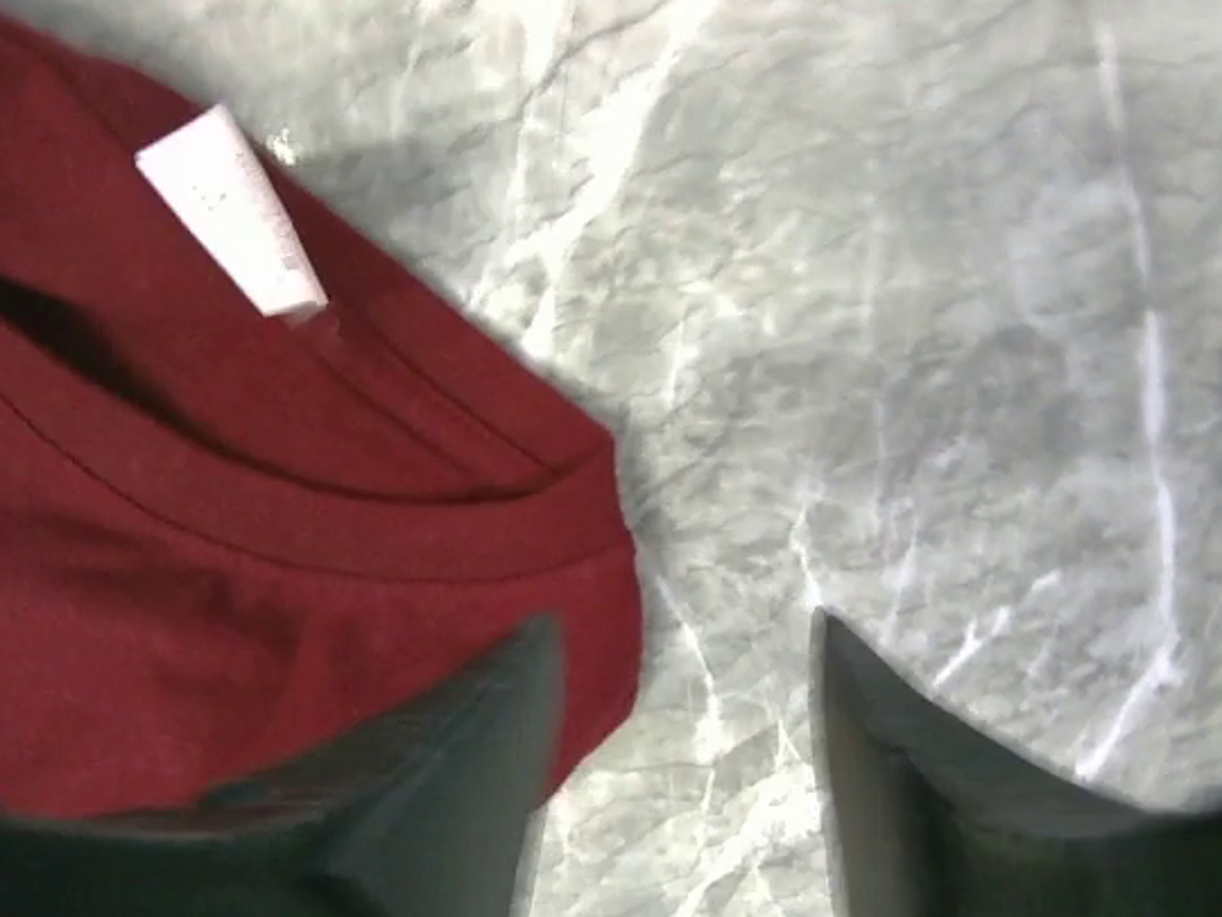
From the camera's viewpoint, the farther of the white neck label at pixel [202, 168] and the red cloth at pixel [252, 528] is the red cloth.
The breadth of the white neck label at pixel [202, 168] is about 15 millimetres.
